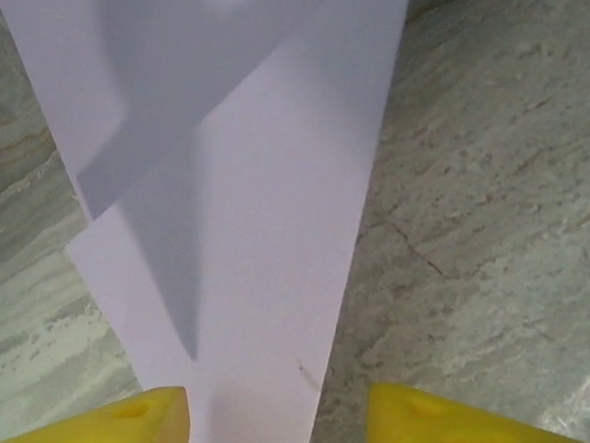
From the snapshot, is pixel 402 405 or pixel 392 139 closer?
pixel 402 405

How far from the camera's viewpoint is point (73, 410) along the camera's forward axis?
0.124m

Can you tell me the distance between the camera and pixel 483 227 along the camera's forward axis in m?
0.113

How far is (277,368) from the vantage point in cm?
11.6

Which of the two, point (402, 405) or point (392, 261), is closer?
point (402, 405)

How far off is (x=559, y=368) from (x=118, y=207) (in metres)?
0.108

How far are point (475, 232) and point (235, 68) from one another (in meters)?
0.069

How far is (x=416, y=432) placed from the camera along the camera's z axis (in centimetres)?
7.2

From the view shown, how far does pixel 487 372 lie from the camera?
0.364 feet

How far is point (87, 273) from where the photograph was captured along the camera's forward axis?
126 millimetres

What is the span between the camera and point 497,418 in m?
0.076

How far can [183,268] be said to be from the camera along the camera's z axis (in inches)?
4.77

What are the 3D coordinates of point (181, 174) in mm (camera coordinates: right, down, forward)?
(-28, -12, 123)

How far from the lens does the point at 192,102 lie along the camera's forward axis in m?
0.124

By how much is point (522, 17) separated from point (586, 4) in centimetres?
1.3

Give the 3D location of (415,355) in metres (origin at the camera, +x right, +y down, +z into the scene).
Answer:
(0.027, 0.030, 0.113)

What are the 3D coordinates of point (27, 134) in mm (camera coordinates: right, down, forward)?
(-72, -24, 131)

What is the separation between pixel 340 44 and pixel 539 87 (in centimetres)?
4.6

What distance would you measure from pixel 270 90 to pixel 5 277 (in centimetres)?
8.6

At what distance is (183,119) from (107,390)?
7.1 centimetres
